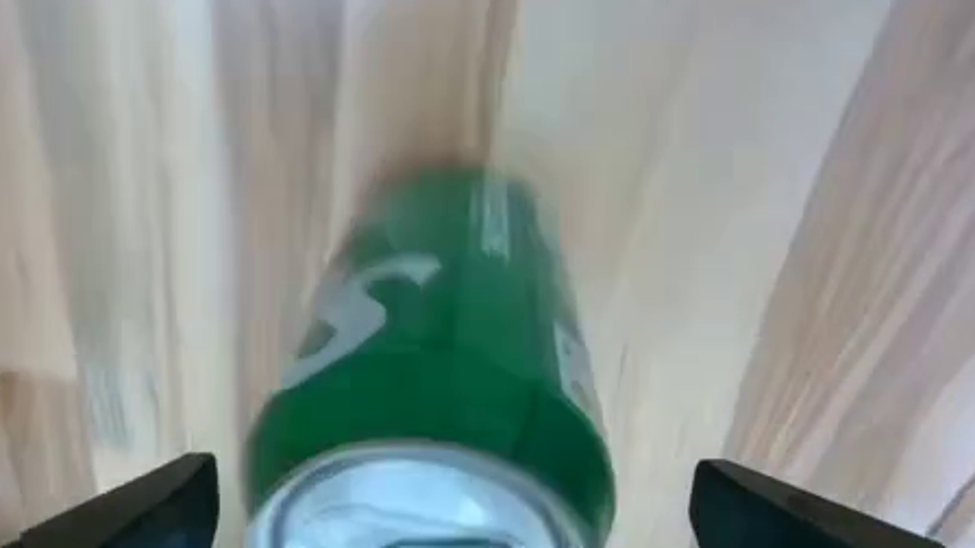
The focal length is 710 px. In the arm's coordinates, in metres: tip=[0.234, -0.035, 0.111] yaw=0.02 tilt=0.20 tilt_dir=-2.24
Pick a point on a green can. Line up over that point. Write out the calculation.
Green can: pixel (432, 468)
Where the gripper would land: (457, 492)
Gap right in the picture ≈ -0.003 m
Gap up in the picture ≈ 0.008 m
Picture right, in the arm's axes = (cos(yaw), sin(yaw)) = (cos(0.02), sin(0.02)) = (1.000, 0.020)
Picture up, in the arm's axes = (-sin(yaw), cos(yaw)) = (-0.020, 1.000)
Move = gap right · picture right + gap up · picture up = -0.003 · (1.000, 0.020) + 0.008 · (-0.020, 1.000) = (-0.003, 0.008) m
New position = tip + move = (0.234, -0.035) + (-0.003, 0.008) = (0.231, -0.027) m
Distance to move = √((-0.003)² + 0.008²) = 0.009 m
Already lined up (within 0.02 m)? 0.009 < 0.02, so yes
